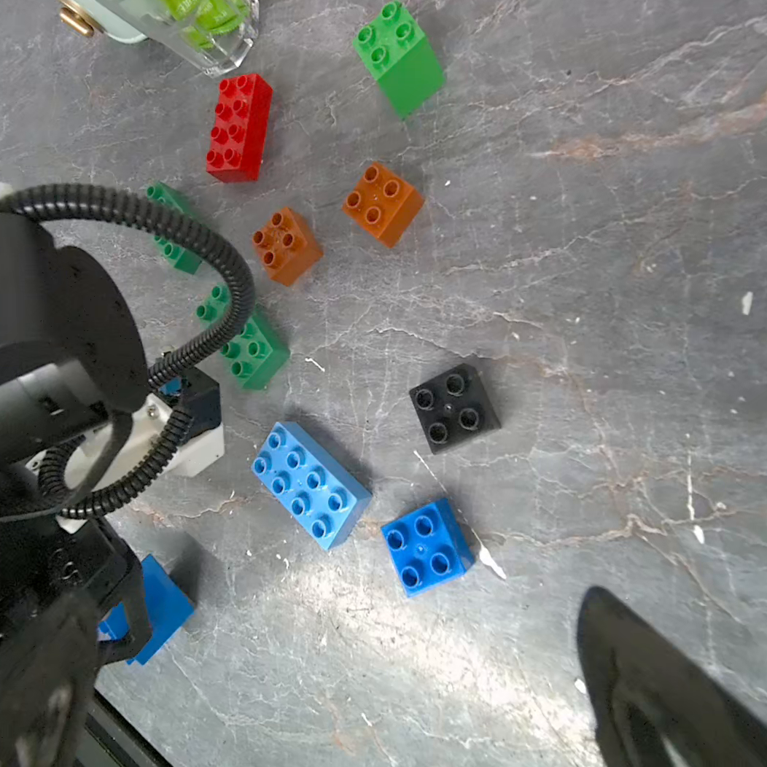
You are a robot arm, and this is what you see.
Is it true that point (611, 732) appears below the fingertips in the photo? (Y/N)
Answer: Y
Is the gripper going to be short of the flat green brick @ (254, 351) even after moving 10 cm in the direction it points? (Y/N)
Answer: Y
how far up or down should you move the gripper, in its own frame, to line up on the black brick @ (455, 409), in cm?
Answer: 4.6 cm down
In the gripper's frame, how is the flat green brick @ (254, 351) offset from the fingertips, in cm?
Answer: 5.2 cm to the left / 5.4 cm down / 19.9 cm forward
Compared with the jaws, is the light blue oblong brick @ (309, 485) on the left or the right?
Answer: Left
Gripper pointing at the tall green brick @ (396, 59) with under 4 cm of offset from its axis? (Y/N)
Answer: N
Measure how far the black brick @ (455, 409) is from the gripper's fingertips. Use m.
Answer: About 0.149 m
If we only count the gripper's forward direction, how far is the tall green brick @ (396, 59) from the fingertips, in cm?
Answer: About 22.6 cm
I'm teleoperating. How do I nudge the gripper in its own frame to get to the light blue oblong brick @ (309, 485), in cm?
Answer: 1.6 cm to the left / 9.6 cm down / 13.7 cm forward
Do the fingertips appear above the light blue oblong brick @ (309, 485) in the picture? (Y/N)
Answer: N
